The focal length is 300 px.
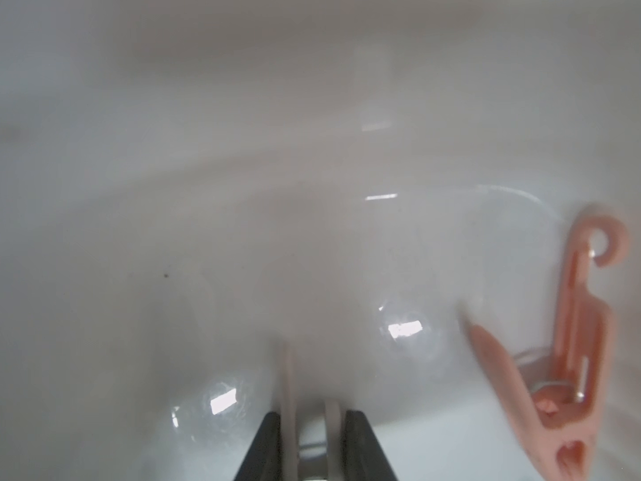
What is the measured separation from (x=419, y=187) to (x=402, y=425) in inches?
2.82

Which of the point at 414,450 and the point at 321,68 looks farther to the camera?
the point at 414,450

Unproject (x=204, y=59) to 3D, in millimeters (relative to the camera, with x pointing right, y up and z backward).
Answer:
(-29, 42, -75)

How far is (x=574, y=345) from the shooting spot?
3.51 inches

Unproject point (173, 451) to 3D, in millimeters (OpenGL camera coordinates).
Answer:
(-48, -64, -93)

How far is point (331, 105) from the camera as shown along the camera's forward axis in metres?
0.078

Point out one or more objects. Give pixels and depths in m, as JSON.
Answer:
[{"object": "pale clothespin", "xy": [289, 387], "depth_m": 0.090}, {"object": "salmon clothespin", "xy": [564, 377], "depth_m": 0.091}]

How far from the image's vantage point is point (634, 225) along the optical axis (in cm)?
8.8

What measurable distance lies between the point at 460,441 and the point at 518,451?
0.022 metres

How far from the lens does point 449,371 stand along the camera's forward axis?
9.4 centimetres

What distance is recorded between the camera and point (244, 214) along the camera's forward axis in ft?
0.261

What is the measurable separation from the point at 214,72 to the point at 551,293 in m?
0.111

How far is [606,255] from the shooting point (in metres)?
0.087

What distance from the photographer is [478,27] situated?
0.077 meters

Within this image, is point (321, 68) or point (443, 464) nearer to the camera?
point (321, 68)

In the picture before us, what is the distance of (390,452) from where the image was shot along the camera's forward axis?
99 millimetres

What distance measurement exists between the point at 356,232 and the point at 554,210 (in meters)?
0.055
